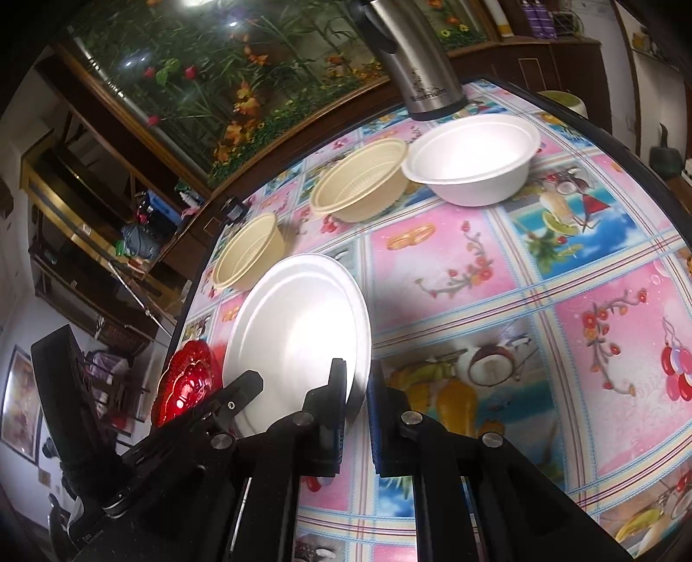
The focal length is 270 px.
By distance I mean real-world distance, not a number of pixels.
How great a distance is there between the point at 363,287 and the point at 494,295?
12.6 cm

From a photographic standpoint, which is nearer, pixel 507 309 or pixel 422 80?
pixel 507 309

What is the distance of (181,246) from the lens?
144.1 cm

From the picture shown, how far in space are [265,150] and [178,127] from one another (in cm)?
59.0

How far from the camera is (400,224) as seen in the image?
285mm

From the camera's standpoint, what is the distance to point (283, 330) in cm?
18.9

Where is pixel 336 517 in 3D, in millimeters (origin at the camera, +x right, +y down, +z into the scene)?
(-12, 162, 147)

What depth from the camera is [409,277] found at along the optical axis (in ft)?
0.787

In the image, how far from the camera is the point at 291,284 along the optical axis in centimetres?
17.4

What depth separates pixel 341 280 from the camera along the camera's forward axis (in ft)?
0.432

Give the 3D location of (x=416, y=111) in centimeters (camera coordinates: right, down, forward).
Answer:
(11.7, -34.4, 39.5)

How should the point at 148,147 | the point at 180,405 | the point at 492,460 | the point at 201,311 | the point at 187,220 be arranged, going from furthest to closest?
the point at 187,220 > the point at 148,147 > the point at 201,311 > the point at 180,405 > the point at 492,460

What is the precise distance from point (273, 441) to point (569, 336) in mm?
184

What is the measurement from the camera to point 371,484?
0.153m

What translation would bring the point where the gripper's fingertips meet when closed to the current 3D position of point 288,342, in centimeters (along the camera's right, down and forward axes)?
(-4.9, -0.4, 6.0)

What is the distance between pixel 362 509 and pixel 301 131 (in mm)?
1379

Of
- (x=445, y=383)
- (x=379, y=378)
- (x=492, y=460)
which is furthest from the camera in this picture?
(x=445, y=383)

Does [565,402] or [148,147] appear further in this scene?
[148,147]

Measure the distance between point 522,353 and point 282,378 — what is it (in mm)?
169

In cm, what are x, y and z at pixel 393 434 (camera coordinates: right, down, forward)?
(1.2, 4.2, 7.4)

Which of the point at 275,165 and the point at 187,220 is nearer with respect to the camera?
the point at 275,165

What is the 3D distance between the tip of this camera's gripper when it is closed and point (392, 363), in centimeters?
8.2

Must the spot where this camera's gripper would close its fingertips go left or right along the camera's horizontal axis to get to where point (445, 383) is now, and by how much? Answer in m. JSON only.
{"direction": "right", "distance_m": 0.064}

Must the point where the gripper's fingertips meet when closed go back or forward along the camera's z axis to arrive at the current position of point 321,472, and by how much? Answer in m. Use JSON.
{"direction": "back", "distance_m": 0.064}

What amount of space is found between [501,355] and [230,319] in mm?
364

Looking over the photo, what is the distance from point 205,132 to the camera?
43.44 inches

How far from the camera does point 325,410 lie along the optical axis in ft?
0.284
